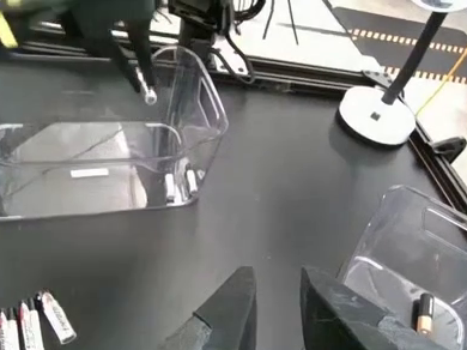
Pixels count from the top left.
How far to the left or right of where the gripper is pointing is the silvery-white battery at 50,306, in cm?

17.0 centimetres left

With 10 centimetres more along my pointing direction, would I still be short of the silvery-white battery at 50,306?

yes

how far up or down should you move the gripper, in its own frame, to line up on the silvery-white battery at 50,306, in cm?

13.0 centimetres down

